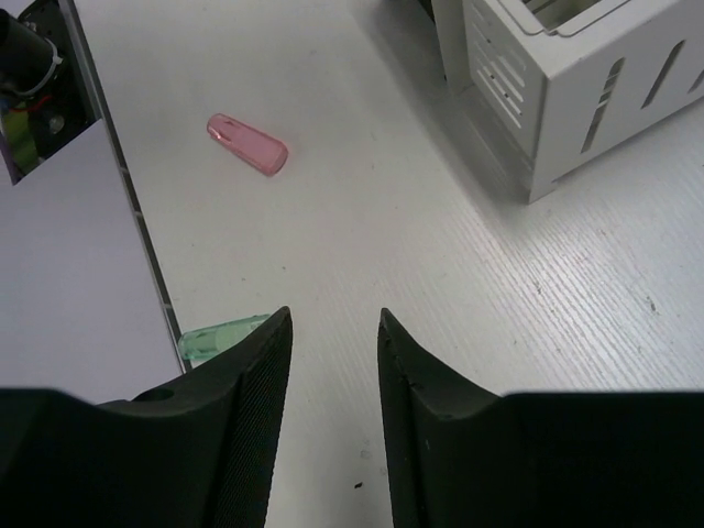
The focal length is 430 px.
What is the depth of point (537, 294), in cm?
26.7
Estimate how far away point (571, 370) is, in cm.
25.1
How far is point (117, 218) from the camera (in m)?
0.39
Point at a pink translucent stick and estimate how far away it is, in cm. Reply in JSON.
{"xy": [248, 144], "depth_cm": 35.4}
